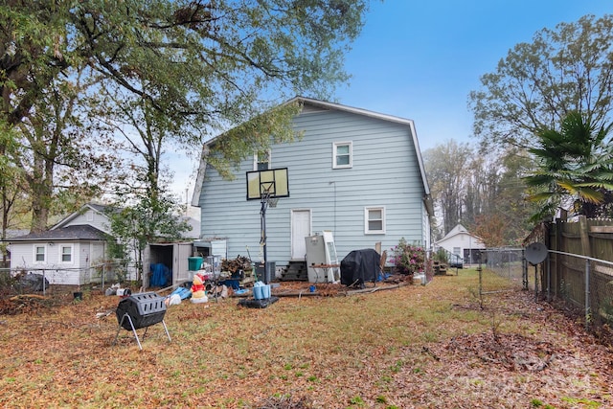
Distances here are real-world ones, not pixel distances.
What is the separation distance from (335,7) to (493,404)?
26.0ft

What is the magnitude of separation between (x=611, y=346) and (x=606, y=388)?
4.48 feet

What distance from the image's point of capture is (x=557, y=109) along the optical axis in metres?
19.9

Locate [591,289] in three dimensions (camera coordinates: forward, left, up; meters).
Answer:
(5.13, -4.35, -1.30)

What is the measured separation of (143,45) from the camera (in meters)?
6.67

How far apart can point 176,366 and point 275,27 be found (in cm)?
720

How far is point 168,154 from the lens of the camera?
50.2 feet

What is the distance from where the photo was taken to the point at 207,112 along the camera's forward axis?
885 centimetres

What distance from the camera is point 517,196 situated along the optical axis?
26969 millimetres

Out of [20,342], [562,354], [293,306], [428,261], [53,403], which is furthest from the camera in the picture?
[428,261]

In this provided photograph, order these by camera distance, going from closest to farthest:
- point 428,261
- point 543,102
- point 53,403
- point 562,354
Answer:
point 53,403 → point 562,354 → point 428,261 → point 543,102

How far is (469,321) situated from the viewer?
5.86 metres

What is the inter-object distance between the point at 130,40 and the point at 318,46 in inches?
168

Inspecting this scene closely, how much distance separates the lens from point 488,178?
31703 mm

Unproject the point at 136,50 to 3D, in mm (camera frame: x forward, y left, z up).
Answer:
(6387, 3231, 2931)

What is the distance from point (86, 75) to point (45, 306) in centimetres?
952

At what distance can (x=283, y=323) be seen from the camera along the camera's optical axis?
6445 millimetres

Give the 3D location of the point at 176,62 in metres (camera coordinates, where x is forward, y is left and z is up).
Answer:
(7.84, 3.03, 3.31)

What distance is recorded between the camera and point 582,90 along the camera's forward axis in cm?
1883

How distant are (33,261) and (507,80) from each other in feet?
95.8

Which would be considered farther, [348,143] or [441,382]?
[348,143]

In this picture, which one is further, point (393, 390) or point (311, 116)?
point (311, 116)
